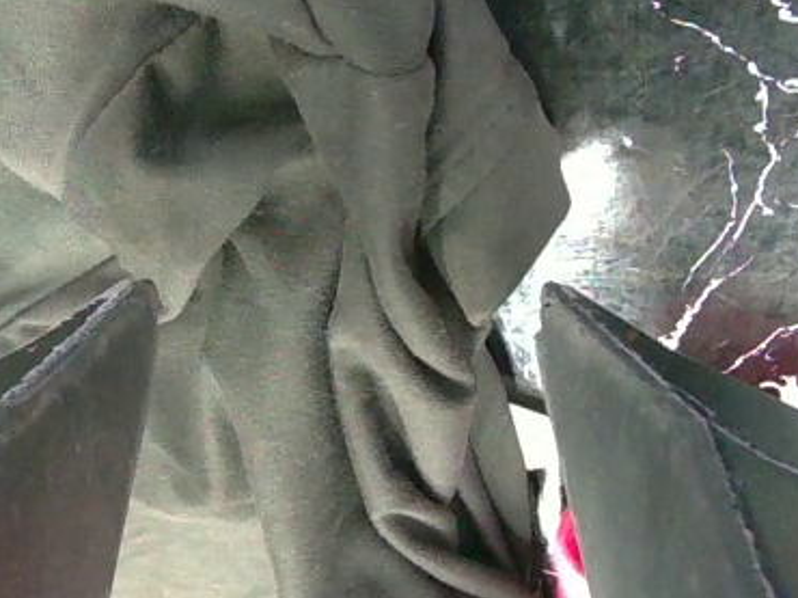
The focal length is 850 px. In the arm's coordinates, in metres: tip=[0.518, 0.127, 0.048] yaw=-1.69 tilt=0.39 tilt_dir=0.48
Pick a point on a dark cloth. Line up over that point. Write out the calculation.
Dark cloth: at (197, 59)
Spot straight below the gripper: (357, 261)
Gap right in the picture ~ -0.030 m
Gap up in the picture ~ 0.036 m
Picture right, in the arm's axes = (cos(yaw), sin(yaw)) = (cos(-1.69), sin(-1.69)) = (-0.119, -0.993)
Picture up, in the arm's axes = (-sin(yaw), cos(yaw)) = (0.993, -0.119)
Move = gap right * picture right + gap up * picture up = -0.030 * (-0.119, -0.993) + 0.036 * (0.993, -0.119) = (0.039, 0.026) m
Goal = tip + move = (0.518, 0.127) + (0.039, 0.026) = (0.557, 0.153) m
Length of the move = sqrt(0.039**2 + 0.026**2) = 0.047 m
Lined up before moving (within 0.02 m)? 0.047 >= 0.02, so no
